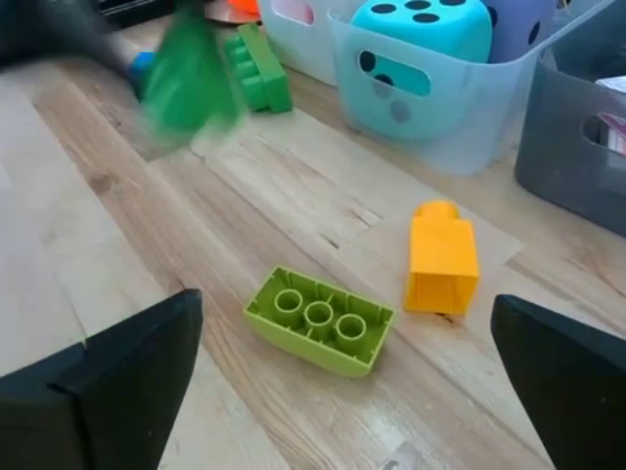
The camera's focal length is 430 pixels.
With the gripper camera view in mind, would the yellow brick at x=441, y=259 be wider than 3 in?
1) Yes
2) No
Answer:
2
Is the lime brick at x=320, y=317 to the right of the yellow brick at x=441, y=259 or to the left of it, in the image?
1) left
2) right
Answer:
1
